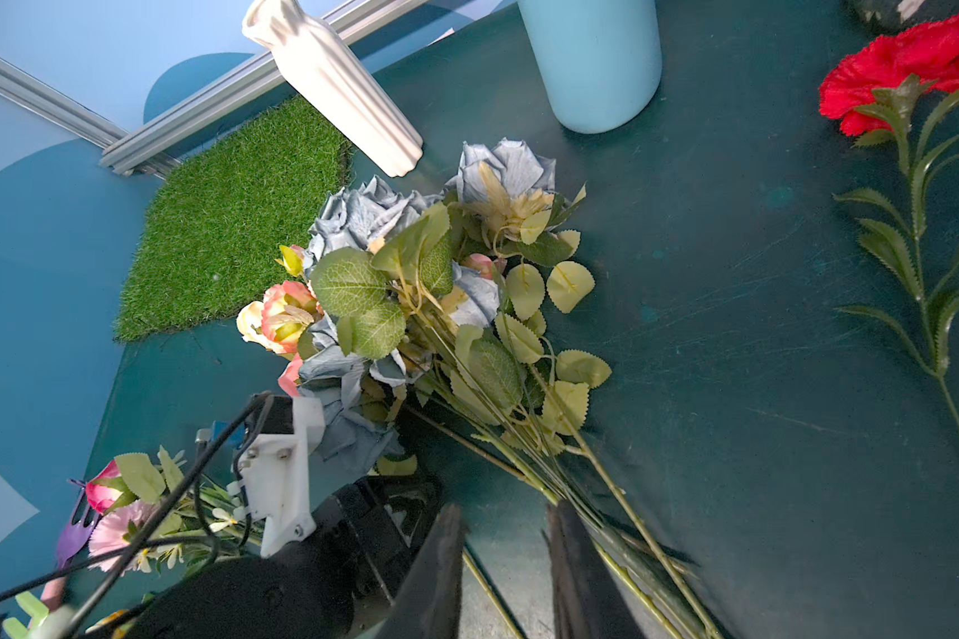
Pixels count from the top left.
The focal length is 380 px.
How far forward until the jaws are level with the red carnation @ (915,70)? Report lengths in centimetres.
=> 18.9 cm in the pointing direction.
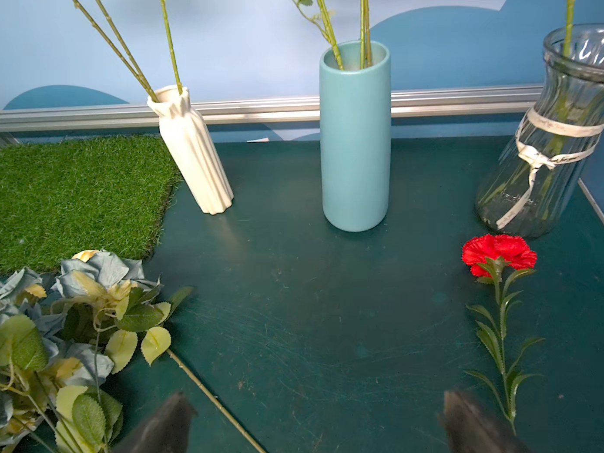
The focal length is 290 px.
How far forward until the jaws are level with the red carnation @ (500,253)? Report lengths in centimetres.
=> 24.5 cm in the pointing direction.
